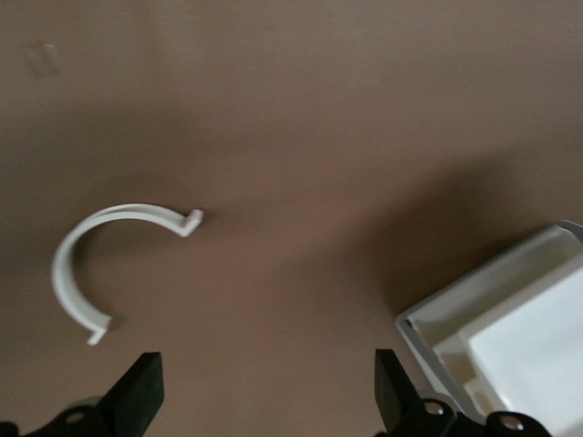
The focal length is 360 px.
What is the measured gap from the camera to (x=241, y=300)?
1.473 ft

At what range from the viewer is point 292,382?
1.707 ft

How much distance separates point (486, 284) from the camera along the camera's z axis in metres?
0.49

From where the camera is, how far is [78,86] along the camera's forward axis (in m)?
0.33

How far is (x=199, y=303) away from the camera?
0.44 meters

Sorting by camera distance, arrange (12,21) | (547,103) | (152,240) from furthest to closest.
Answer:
(547,103) → (152,240) → (12,21)

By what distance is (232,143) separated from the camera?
0.37 m

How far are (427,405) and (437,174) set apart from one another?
0.38 m

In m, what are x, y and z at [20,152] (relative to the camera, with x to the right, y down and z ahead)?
(-0.255, -0.062, 0.336)

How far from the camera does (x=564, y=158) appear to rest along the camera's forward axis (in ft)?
1.53

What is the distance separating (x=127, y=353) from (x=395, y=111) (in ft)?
1.42

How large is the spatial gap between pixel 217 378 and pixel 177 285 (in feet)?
0.52

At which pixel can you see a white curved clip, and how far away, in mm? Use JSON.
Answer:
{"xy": [64, 272], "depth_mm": 376}

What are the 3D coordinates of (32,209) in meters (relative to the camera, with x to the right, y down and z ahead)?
(-0.259, -0.009, 0.357)

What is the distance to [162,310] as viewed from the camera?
0.43 m

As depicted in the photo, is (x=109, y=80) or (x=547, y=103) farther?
(x=547, y=103)

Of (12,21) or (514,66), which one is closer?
(12,21)

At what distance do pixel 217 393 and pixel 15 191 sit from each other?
353mm
